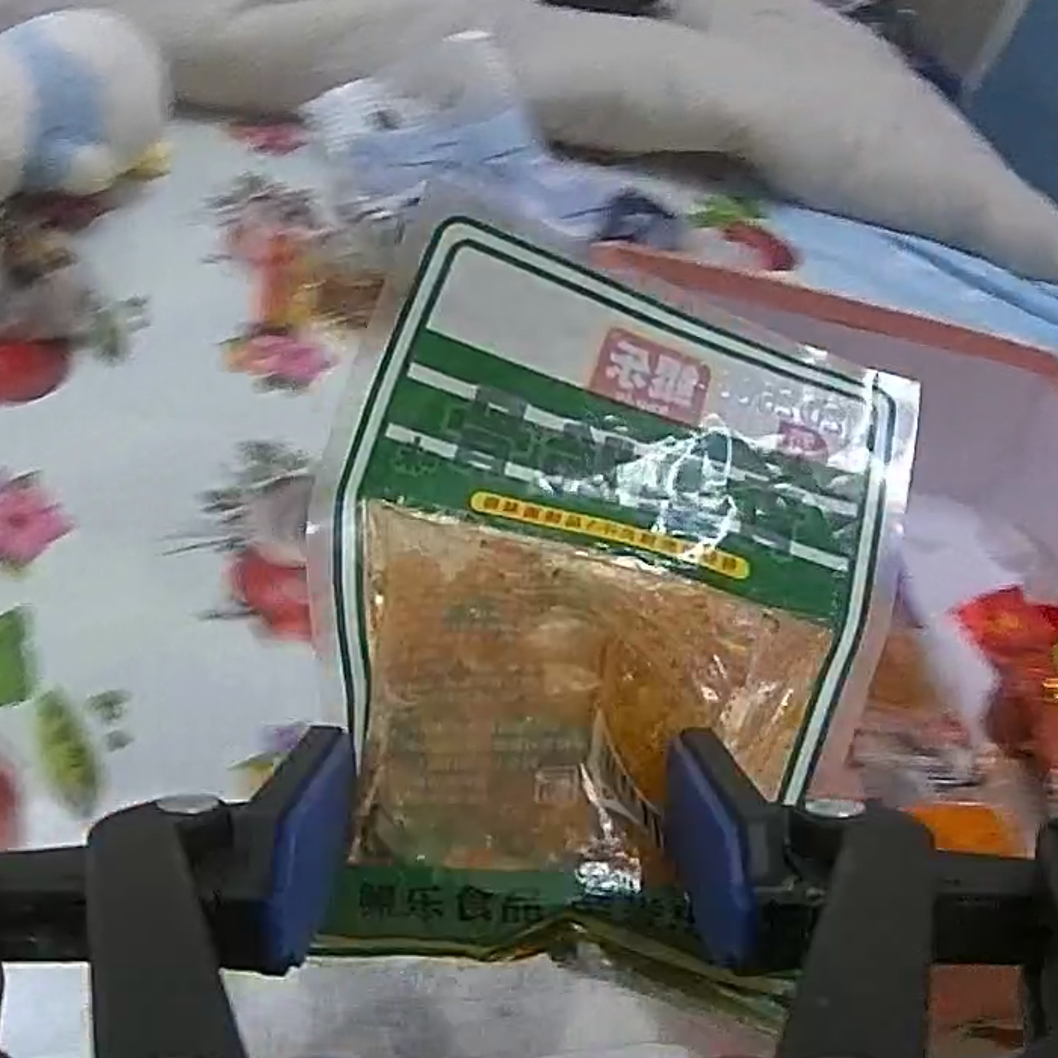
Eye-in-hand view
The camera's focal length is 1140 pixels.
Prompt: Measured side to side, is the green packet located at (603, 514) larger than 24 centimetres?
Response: Nope.

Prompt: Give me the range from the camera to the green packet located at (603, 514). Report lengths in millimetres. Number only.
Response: 196

